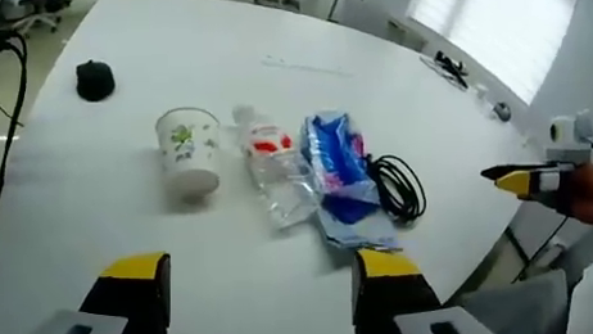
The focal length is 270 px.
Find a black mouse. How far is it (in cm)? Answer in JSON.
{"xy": [95, 80], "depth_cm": 34.6}
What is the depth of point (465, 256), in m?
0.310
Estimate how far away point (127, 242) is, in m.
0.220
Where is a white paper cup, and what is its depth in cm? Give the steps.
Pixel: (188, 130)
Opposite edges: (187, 108), (187, 198)
Size in pixels = 198 - 108 = 90 px
True size ≈ 9.6 cm
Distance from the camera = focal length × true size / size in pixels = 270 × 9.6 / 90 = 28.8 cm
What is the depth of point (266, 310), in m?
0.209
